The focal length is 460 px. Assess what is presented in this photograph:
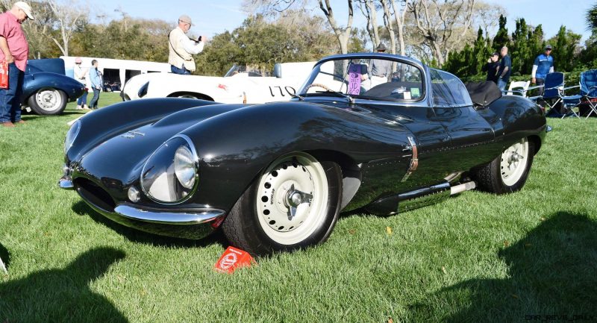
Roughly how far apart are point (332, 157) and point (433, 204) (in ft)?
4.38

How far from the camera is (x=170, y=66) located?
7941 millimetres

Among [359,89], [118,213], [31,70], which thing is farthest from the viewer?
[31,70]

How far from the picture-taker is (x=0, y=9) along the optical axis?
41.4m

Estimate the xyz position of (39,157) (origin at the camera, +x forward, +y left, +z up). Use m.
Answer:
(5.38, 3.01, 0.04)

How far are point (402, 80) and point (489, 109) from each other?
0.99 metres

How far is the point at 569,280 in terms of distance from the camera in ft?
7.76

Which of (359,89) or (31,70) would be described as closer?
(359,89)

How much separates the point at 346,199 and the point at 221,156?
968 mm

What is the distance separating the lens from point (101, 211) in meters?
2.59

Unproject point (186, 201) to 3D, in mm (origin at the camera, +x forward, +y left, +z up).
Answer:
(2256, 544, -193)

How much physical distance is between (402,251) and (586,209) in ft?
6.08

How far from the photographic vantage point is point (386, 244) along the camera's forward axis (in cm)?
282

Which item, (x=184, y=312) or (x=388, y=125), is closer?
(x=184, y=312)

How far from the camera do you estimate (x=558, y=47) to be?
1662 centimetres

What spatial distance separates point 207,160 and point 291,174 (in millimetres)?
564

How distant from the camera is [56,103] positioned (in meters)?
10.6

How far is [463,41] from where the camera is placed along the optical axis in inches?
1957

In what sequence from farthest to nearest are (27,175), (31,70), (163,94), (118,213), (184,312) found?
(31,70) → (163,94) → (27,175) → (118,213) → (184,312)

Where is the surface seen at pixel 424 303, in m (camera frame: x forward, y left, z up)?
(2.08, -0.57, -0.64)

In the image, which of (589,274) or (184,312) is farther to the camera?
(589,274)

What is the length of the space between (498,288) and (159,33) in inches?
2617

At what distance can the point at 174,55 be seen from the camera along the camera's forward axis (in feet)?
25.6
